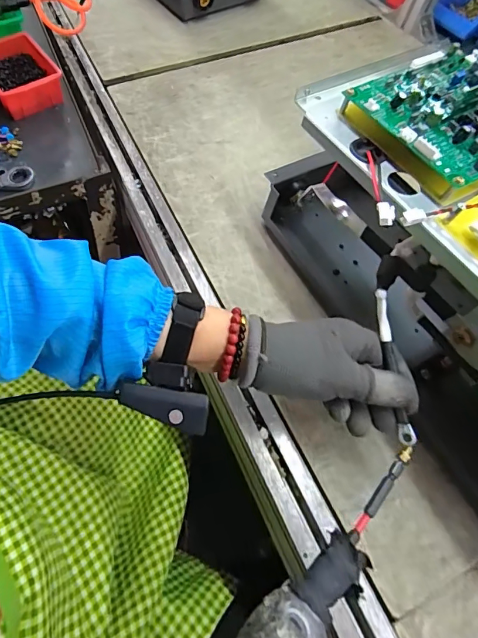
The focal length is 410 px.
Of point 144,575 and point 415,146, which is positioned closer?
point 415,146

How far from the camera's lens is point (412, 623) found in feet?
1.334

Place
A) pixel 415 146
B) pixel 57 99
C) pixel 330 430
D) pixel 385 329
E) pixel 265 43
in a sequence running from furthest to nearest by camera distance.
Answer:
pixel 265 43 > pixel 57 99 > pixel 330 430 > pixel 385 329 > pixel 415 146

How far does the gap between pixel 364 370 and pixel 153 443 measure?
1.045 feet

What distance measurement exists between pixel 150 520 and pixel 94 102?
0.571 meters

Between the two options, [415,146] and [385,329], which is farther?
[385,329]

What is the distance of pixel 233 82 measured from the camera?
63.5cm

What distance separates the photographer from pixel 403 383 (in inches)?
14.60

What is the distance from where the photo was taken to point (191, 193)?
0.530m

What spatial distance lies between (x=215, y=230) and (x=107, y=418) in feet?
0.881

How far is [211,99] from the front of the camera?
1.993ft

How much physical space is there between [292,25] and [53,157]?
561 mm

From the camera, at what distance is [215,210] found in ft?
1.724

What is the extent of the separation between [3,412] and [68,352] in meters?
0.210

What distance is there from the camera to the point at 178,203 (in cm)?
52.3

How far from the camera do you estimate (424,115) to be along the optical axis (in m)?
0.332

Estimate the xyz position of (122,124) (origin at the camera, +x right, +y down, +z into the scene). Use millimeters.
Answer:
(-181, -306, 567)

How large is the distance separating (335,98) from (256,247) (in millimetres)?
196

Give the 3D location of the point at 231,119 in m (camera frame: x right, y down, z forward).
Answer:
(-0.012, -0.320, 0.597)

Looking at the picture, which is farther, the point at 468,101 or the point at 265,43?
the point at 265,43

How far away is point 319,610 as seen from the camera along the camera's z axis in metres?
0.316

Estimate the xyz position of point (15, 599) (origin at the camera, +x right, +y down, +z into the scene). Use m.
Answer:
(-0.178, 0.202, 0.367)

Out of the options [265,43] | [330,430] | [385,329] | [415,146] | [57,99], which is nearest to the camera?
[415,146]
